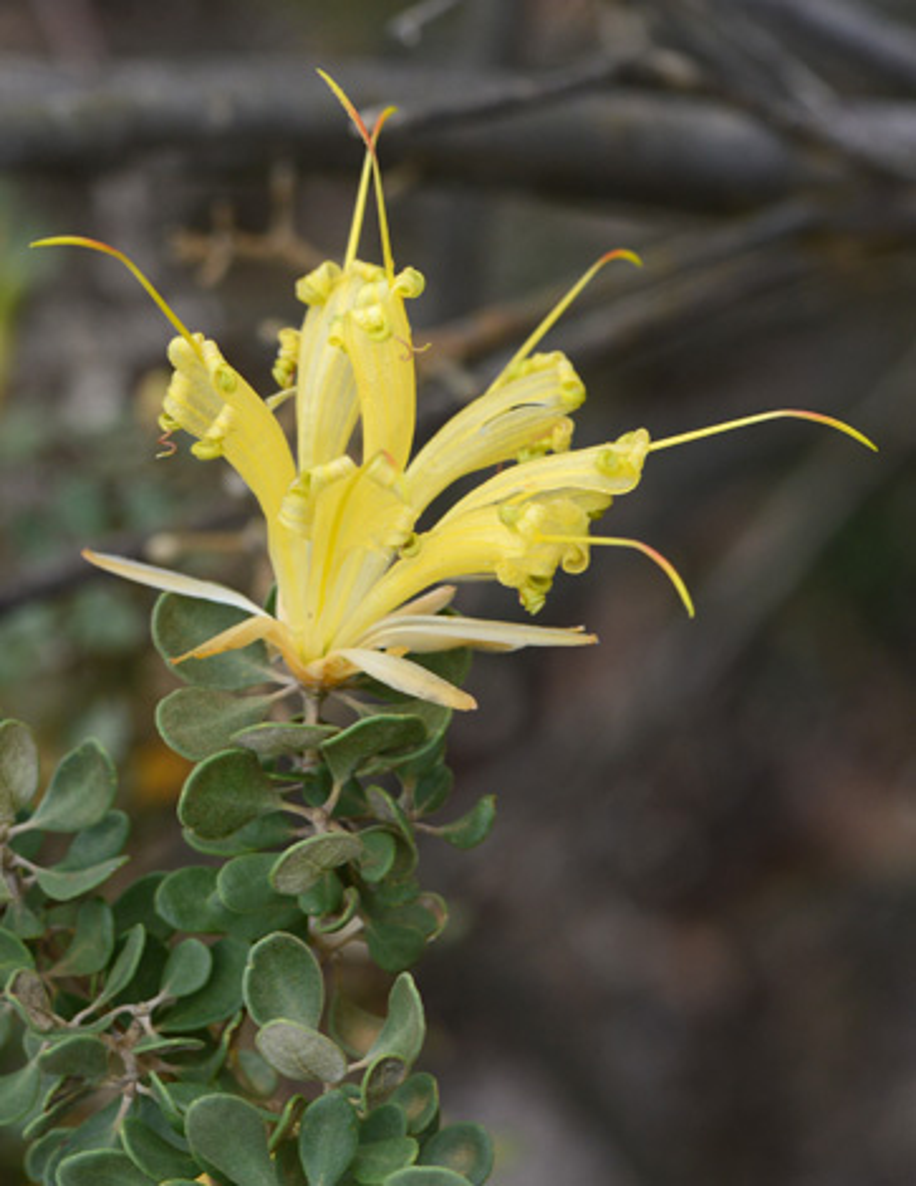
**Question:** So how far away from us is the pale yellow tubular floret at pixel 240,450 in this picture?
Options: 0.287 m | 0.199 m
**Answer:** 0.199 m

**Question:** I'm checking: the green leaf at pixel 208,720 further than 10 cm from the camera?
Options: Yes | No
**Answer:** Yes

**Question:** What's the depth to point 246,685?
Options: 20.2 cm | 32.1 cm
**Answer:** 20.2 cm

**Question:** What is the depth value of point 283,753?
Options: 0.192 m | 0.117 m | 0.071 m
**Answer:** 0.192 m

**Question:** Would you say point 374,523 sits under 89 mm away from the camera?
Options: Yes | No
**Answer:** No

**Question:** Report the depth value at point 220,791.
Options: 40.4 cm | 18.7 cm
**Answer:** 18.7 cm

